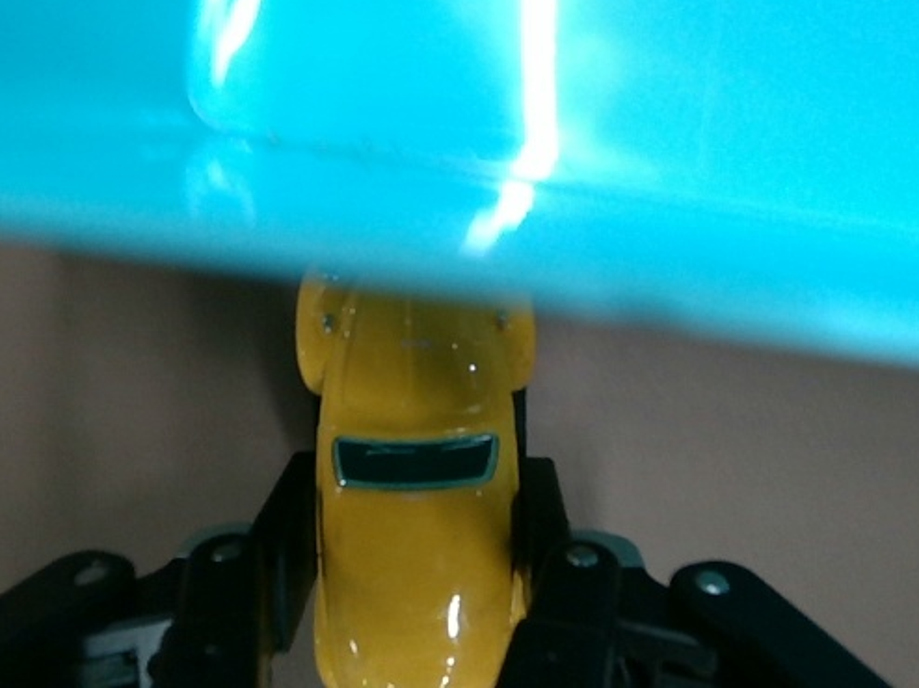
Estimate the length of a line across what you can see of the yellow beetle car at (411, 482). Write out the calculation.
Physical size ≈ 3.7 cm
Edges: (317, 482), (518, 482)
Apparent size = 518 - 317 = 201 px
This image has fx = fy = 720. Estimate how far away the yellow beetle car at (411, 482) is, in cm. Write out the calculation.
Distance = focal length × physical size / apparent size = 720 × 3.7 / 201 = 13.3 cm
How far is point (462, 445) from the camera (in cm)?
13.2
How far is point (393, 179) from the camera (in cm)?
17.1
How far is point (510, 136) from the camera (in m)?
0.17
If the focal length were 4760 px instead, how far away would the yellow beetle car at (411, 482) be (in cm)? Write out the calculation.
Distance = focal length × physical size / apparent size = 4760 × 3.7 / 201 = 87.6 cm
